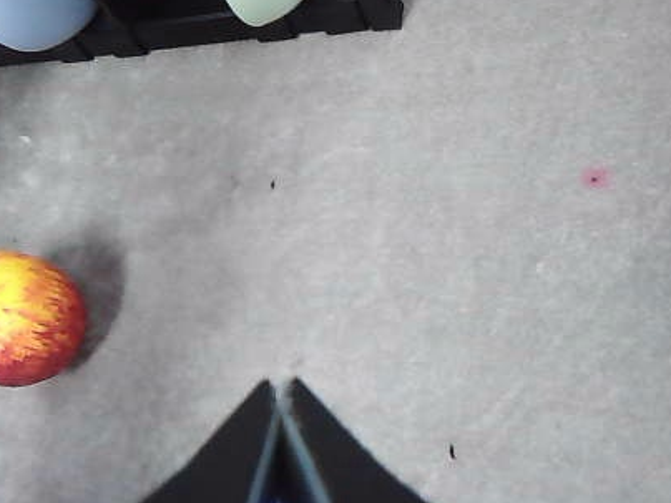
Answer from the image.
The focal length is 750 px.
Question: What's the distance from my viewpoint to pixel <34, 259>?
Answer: 39.3 centimetres

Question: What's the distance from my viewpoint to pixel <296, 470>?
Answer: 10.3 centimetres

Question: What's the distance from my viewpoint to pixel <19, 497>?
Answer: 40.8 centimetres

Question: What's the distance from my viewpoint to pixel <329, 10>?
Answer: 38.7 centimetres

